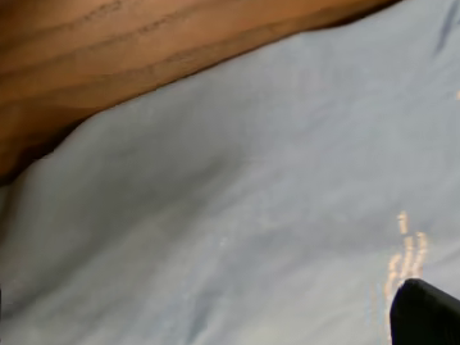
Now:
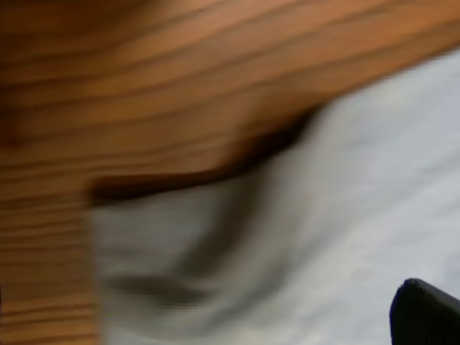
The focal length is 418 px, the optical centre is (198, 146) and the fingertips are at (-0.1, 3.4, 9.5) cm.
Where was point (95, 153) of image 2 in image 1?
out of view
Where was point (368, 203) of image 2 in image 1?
[143, 206]
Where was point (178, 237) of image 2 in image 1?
out of view
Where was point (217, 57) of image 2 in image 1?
out of view
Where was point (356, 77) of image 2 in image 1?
[114, 96]
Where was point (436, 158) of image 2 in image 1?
[195, 165]
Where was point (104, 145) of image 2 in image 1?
out of view
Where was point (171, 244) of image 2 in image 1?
out of view
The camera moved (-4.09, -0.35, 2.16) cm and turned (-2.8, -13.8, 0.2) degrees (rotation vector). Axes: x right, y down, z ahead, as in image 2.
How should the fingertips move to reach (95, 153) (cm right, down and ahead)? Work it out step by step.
Same point in image 1: out of view, so can't triangulate
Depth by eye ≈ 12.2 cm
Right of the camera = (x - centre x) × depth / focal length = (95 - 198) × 12.2 / 418 = -3.0 cm
Down from the camera = (y - centre y) × depth / focal length = (153 - 146) × 12.2 / 418 = 0.2 cm
From the fingertips = (right, down, depth) - fingertips = (-3.0, 0.2, 12.2) - (-0.1, 3.4, 9.5) = (-2.9, -3.2, 2.7) cm
Would the fingertips close on that exact spot? no
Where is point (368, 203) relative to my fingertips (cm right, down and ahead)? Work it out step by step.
Same point in image 1: (143, 206)
Lens distortion: small
With the camera's turn undone = (143, 206) rotated by (2.8, 13.8, -0.2) degrees = (244, 185)
Shift in x = 244 - 368 = -124 px
Pixels from centre = 244 - 198 = 46 px
Depth = (focal length × move right - pixels from centre × move ahead) / shift = (418 × (-4.09) - 46 × 2.16) / (-124) = (-1709.62 - 99.36) / (-124) = -1808.98 / (-124) = 14.6 cm
Right of the camera = (x - centre x) × depth / focal length = (368 - 198) × 14.6 / 418 = 5.9 cm
Down from the camera = (y - centre y) × depth / focal length = (203 - 146) × 14.6 / 418 = 2.0 cm
From the fingertips = (right, down, depth) - fingertips = (5.9, 2.0, 14.6) - (-0.1, 3.4, 9.5) = (6.0, -1.4, 5.1) cm
Would the fingertips close on that exact spot? no
